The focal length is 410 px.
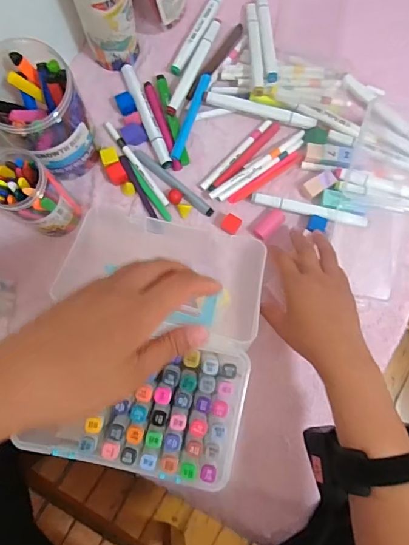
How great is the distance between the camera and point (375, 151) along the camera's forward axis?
521 mm

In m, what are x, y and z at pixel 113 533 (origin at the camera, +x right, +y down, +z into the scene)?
(-0.157, 0.452, 0.712)

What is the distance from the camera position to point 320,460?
399 mm

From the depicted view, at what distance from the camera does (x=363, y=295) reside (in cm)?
51.6

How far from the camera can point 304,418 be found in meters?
0.492

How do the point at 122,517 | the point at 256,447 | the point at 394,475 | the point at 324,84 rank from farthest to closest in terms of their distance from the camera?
the point at 122,517 > the point at 324,84 > the point at 256,447 > the point at 394,475

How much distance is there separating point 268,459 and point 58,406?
0.332 metres

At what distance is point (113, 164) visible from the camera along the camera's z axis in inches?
20.43

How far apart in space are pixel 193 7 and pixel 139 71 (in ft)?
0.418

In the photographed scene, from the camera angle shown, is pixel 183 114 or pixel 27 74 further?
pixel 183 114

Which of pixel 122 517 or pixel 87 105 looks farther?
pixel 122 517

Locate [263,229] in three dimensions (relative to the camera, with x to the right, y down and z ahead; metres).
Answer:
(0.073, -0.054, 0.515)

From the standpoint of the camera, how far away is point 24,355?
9.08 inches

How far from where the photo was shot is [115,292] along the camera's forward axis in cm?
26.4

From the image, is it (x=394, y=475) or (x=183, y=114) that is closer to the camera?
(x=394, y=475)

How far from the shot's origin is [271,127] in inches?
21.23

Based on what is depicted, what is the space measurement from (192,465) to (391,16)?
647mm

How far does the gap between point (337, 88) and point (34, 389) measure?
508 millimetres

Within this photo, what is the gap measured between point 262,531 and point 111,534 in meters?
0.356

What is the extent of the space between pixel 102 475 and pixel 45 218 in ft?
2.326

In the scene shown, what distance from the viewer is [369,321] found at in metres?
0.512

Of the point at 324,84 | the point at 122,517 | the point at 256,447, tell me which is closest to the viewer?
the point at 256,447

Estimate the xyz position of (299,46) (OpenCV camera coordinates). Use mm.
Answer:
(131, -312, 568)
